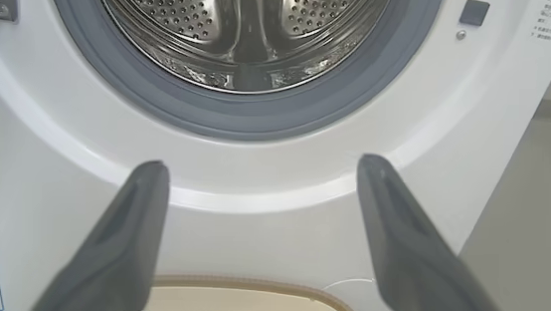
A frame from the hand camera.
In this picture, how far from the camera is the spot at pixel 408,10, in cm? ~42.6 cm
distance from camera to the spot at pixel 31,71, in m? ~0.428 m
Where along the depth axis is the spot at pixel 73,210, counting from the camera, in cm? ~49.7 cm
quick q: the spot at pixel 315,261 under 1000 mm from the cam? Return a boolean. true
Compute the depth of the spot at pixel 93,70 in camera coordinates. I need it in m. ~0.436 m
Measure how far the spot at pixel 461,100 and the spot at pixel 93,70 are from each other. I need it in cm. ~34.8 cm
